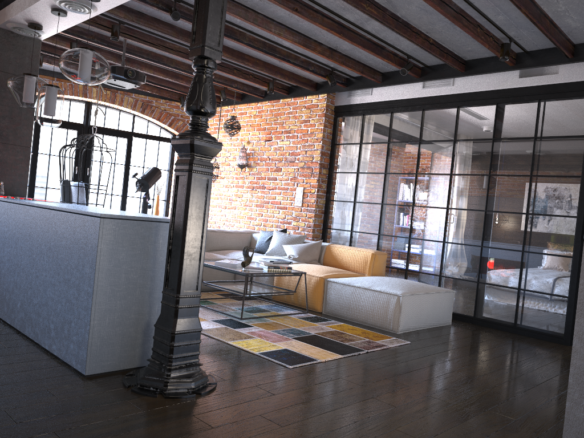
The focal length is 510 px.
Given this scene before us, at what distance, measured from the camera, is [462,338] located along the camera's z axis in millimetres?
4502

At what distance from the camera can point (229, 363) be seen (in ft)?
10.1

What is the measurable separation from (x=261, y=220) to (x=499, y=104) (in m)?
3.56

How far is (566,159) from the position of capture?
477cm

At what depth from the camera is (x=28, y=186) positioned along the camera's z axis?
779cm

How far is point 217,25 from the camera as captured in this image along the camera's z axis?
2.60m

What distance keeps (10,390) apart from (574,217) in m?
4.65

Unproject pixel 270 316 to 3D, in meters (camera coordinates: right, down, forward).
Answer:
(-0.19, 0.83, 4.45)

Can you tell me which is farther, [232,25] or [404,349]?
[232,25]

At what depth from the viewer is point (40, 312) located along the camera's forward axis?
3025mm

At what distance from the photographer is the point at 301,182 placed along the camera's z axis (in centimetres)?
685

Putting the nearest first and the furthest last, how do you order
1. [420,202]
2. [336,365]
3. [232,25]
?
[336,365] < [232,25] < [420,202]

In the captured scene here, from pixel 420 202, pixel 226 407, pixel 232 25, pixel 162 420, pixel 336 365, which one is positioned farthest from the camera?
pixel 420 202

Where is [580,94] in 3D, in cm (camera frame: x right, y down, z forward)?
(269, -119, 471)

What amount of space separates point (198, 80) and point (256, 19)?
7.40 ft

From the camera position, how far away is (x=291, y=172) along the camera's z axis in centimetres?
700

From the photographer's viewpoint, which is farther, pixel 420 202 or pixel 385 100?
pixel 385 100

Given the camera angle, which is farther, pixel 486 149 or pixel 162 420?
pixel 486 149

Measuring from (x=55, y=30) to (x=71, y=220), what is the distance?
2.76 metres

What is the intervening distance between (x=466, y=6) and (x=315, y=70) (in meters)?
2.19

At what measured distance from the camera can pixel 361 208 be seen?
6383 millimetres

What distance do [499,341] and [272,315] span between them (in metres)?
2.06

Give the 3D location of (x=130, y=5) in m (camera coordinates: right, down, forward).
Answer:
(-1.51, -2.02, 4.73)
